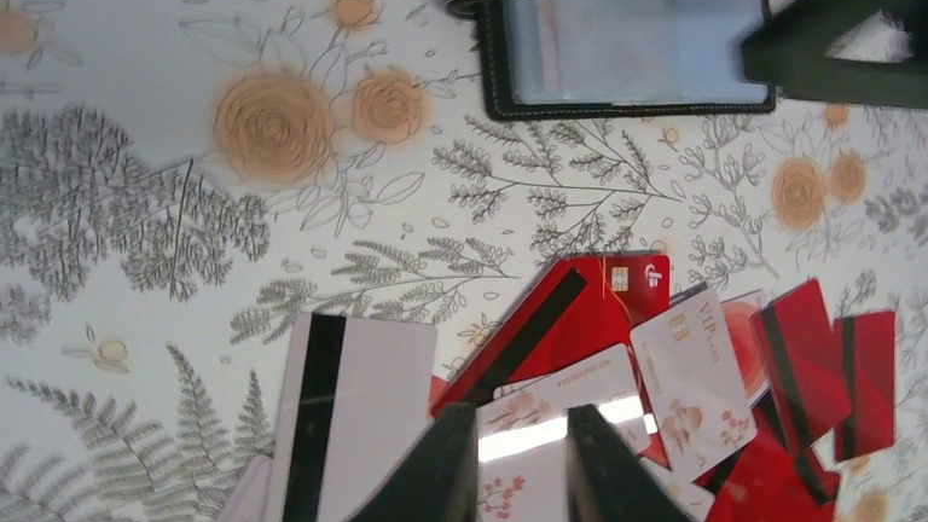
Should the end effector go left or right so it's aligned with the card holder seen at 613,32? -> Right.
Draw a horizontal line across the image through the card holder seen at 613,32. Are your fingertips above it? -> No.
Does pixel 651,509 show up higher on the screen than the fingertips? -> No.
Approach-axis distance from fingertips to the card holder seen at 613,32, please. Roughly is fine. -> Approx. 0.16 m.
